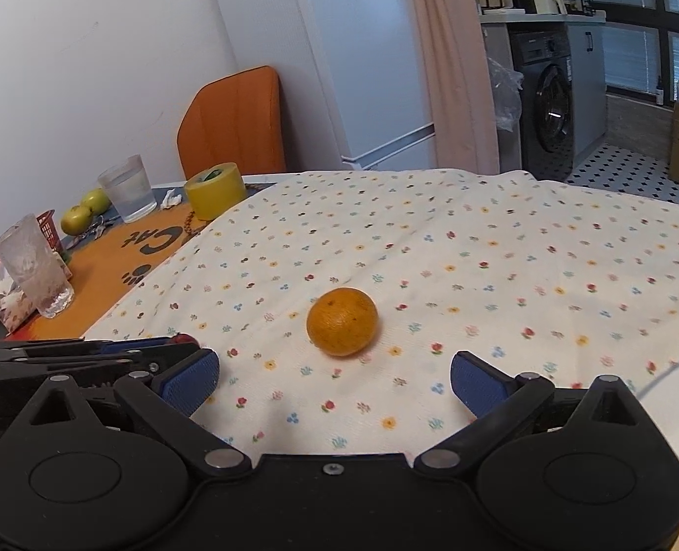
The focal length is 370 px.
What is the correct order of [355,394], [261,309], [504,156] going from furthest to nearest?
[504,156] → [261,309] → [355,394]

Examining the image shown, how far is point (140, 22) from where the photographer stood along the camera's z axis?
2.893ft

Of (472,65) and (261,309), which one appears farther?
(472,65)

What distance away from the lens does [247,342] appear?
0.26 metres

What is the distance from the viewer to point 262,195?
45.0 cm

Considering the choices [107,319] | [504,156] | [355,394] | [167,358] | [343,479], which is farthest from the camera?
[504,156]

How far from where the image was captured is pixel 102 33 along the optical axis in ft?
2.69

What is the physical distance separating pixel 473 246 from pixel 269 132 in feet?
2.57

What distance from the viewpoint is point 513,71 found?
1094 mm

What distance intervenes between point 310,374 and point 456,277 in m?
0.13

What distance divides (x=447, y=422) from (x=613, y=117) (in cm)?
268.5

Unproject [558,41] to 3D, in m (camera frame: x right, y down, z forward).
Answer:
(1.044, -1.096, 1.248)

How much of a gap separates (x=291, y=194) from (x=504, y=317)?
315 mm

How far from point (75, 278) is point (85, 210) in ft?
0.80

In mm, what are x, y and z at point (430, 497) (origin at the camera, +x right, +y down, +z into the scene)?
(14, 35, 49)

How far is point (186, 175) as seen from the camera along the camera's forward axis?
1.16 metres

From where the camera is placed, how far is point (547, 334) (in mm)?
196

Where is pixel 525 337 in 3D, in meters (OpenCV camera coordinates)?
(0.112, 0.038, 0.199)

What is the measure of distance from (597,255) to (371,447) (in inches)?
8.74

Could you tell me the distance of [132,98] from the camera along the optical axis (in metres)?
0.98

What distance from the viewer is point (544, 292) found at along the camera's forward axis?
0.22 metres

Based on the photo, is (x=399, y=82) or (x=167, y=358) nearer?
(x=167, y=358)

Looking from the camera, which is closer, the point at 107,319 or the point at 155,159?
the point at 107,319
